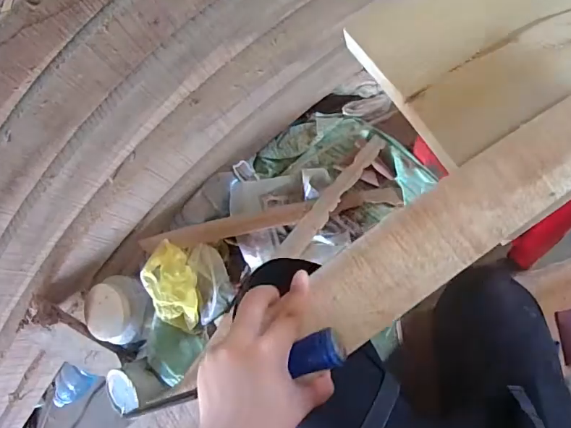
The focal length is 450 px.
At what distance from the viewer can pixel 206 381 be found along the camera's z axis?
302mm

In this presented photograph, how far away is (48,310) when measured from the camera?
708 mm

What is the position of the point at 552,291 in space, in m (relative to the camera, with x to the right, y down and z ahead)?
(0.485, 0.133, 0.701)

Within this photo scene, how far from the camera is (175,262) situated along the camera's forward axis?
780 millimetres

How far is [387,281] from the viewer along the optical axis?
1.108ft

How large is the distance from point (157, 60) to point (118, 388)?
0.604 m

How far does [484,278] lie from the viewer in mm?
617

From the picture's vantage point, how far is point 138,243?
2.848 ft

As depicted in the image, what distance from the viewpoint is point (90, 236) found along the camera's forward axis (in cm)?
74.2

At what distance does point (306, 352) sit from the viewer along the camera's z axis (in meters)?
0.304

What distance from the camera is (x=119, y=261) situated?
0.868 metres

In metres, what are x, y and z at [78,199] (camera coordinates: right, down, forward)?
(-0.360, -0.040, 0.710)

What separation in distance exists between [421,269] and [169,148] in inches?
20.91

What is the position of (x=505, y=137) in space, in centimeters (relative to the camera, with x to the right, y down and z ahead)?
(18.2, -7.2, 34.6)
